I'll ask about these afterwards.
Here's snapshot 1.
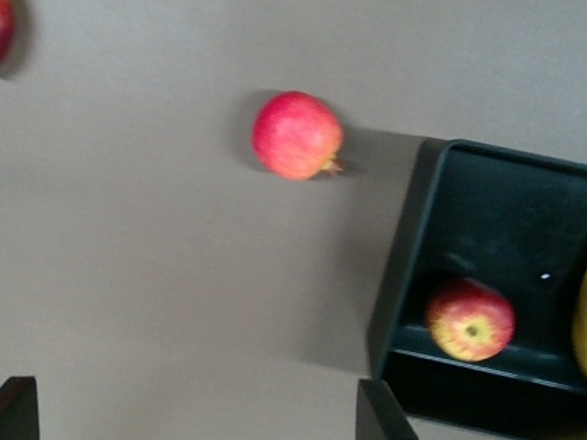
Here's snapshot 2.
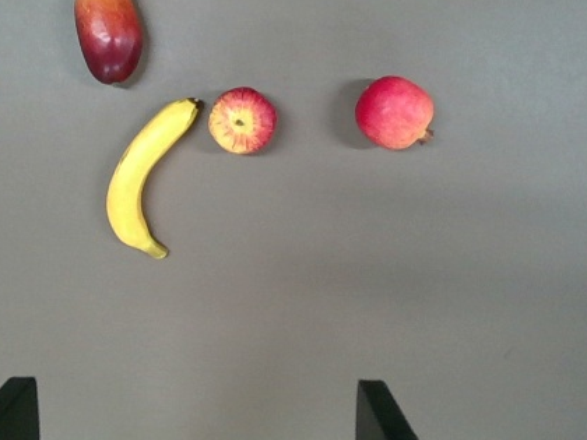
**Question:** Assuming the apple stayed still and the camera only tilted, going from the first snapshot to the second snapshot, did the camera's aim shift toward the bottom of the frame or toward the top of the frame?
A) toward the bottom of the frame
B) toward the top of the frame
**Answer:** A

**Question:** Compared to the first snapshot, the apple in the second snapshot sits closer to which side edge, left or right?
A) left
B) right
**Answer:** A

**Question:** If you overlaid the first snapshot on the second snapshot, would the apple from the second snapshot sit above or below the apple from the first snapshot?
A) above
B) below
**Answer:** A

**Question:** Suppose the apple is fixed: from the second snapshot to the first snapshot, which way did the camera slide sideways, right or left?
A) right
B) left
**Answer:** B

